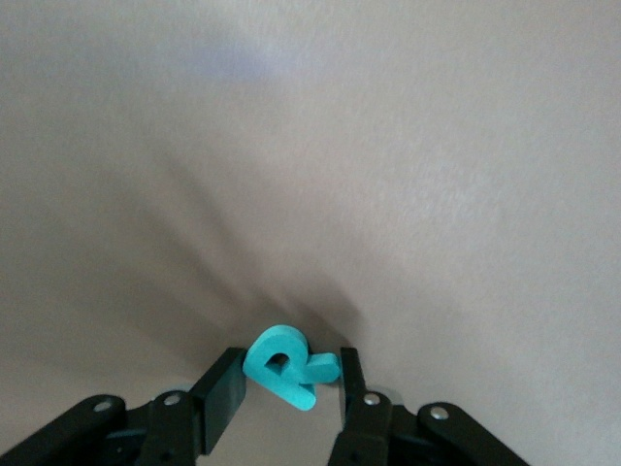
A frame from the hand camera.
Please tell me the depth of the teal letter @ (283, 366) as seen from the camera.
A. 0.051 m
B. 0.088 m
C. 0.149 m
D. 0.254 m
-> C.
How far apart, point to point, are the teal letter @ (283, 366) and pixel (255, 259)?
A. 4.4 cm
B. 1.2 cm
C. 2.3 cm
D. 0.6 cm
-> A.
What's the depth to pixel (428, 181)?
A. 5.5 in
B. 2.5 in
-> A.
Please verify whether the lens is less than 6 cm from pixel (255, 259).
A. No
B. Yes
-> A.
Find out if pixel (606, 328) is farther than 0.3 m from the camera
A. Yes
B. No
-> B.
